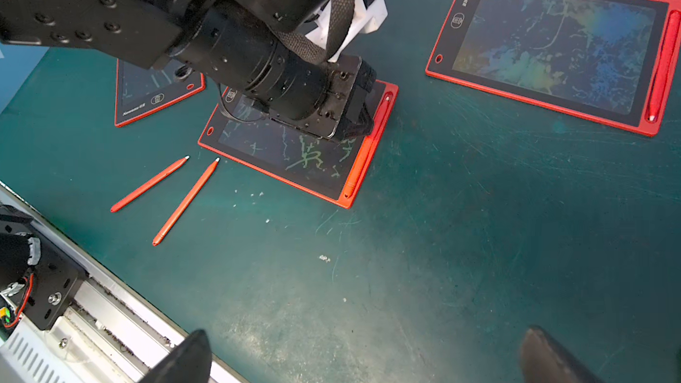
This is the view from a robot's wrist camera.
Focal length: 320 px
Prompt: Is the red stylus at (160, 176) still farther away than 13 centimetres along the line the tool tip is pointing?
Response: Yes.

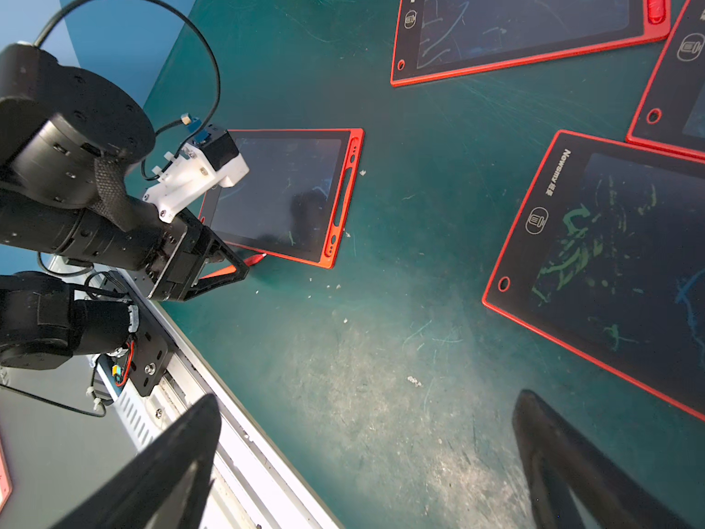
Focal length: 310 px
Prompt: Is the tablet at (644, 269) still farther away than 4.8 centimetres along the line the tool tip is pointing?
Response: Yes.

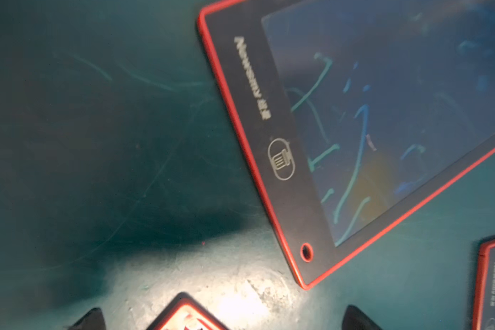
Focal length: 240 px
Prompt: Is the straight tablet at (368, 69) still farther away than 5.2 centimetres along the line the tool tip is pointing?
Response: Yes.

